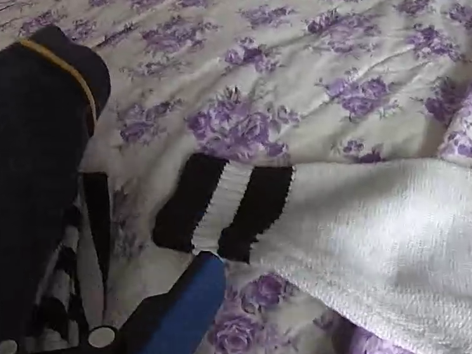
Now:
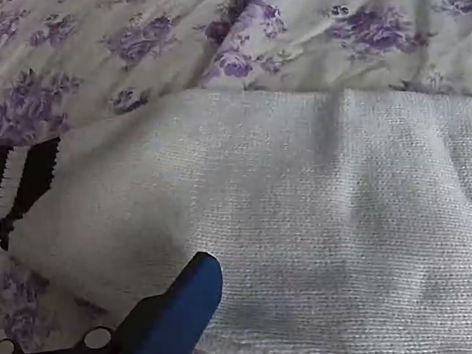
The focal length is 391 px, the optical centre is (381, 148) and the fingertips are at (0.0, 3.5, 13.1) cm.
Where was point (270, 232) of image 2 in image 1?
out of view
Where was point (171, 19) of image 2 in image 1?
[387, 84]
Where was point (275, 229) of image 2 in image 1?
out of view
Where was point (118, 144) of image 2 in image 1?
[362, 191]
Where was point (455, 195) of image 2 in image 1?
out of view
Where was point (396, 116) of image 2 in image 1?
out of view
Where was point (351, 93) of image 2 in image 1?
out of view
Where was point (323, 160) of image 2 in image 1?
out of view
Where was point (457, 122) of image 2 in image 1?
out of view
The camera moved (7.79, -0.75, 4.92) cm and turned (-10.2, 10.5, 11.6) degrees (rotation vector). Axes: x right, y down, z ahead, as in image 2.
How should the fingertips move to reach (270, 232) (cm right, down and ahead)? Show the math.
In image 1: out of view, so can't triangulate
Depth: about 13.6 cm
Right of the camera: about -4.0 cm
Down from the camera: about 3.1 cm
From the fingertips = (right, down, depth) - fingertips = (-4.0, 3.1, 13.6) - (0.0, 3.5, 13.1) = (-4.0, -0.4, 0.5) cm
Between the fingers? maybe
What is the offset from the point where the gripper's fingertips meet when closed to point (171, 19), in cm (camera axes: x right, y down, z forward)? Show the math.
In image 1: (387, 84)
Lens distortion: too large to triangulate
Depth: about 21.8 cm
Right of the camera: about -13.6 cm
Down from the camera: about -8.3 cm
From the fingertips = (right, down, depth) - fingertips = (-13.6, -8.3, 21.8) - (0.0, 3.5, 13.1) = (-13.6, -11.8, 8.7) cm
Between the fingers? no
